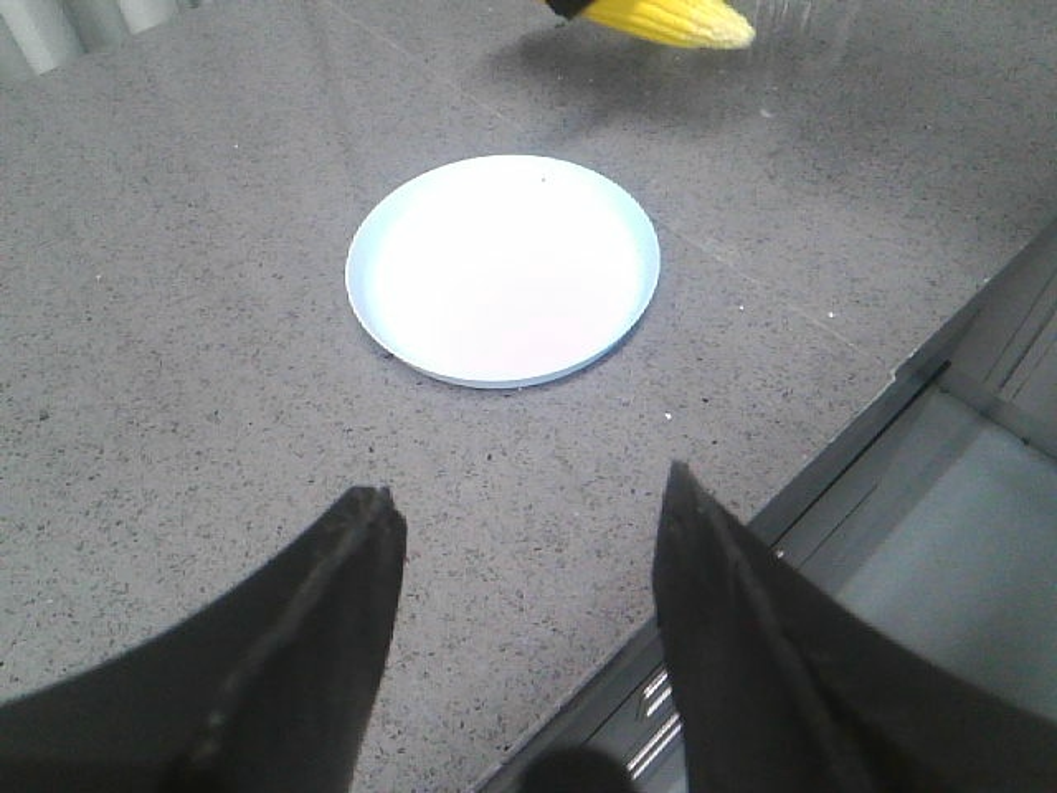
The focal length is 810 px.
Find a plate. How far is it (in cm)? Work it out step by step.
Location: (501, 271)
Endpoints: (346, 271), (658, 271)
Apparent size = 658 - 346 = 312 px
Physical size ≈ 18.1 cm
Depth = focal length * physical size / apparent size = 810 * 18.1 / 312 = 47.0 cm
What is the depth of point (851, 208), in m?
0.51
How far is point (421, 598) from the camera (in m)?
0.37
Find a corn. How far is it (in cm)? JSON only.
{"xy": [714, 28], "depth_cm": 46.9}
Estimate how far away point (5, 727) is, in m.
0.06
